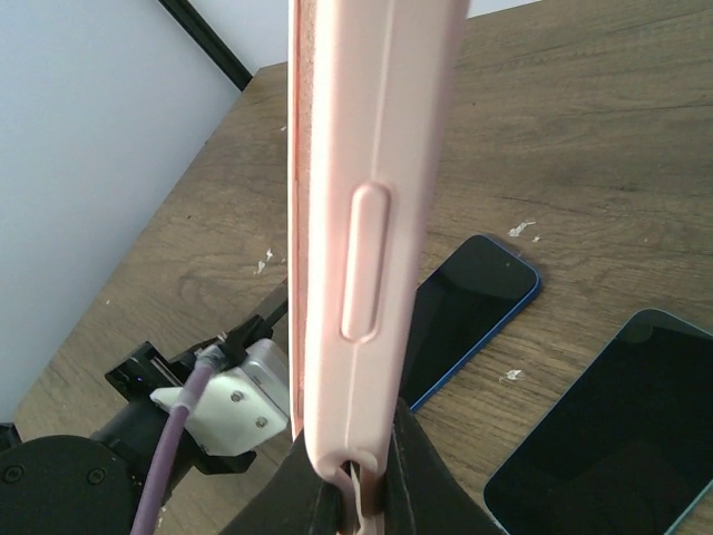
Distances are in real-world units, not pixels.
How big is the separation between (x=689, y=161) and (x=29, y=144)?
802mm

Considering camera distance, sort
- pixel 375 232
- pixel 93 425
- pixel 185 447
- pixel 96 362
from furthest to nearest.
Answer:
pixel 96 362 → pixel 93 425 → pixel 185 447 → pixel 375 232

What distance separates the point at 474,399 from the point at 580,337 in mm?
76

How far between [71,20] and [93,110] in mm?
130

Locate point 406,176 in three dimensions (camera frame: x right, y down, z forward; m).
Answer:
(0.005, -0.008, 0.040)

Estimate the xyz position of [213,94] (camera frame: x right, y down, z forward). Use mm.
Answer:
(-272, -334, 834)

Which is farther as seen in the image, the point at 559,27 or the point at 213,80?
the point at 213,80

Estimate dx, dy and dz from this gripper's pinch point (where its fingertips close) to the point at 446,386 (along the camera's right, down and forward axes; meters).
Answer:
(0.060, 0.046, 0.199)

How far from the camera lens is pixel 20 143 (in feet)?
2.09

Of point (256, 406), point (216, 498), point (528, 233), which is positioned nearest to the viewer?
point (256, 406)

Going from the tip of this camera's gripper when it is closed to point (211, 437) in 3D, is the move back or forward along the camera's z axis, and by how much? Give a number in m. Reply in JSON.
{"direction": "forward", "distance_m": 0.151}

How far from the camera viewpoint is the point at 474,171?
38.3cm

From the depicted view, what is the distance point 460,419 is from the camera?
0.28 metres

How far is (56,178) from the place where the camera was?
26.57 inches

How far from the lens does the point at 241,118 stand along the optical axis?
0.74 metres

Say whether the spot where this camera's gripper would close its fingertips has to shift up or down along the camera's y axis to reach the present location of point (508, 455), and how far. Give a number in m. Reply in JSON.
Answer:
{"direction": "down", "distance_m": 0.075}

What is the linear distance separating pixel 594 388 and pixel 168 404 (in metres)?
0.24

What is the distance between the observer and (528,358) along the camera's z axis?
27.3 cm

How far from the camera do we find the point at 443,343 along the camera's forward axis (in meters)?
0.30

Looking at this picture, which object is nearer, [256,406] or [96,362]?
[256,406]

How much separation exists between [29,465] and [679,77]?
0.45m

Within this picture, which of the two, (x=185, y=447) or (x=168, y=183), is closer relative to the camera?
(x=185, y=447)

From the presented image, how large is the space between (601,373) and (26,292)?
779 mm

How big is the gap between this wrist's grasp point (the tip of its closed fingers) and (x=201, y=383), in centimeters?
14.1

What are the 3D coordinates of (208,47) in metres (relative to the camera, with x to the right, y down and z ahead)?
(-0.268, -0.405, 0.794)

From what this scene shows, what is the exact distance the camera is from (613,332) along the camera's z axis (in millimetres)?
255

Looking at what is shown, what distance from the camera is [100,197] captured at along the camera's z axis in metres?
0.72
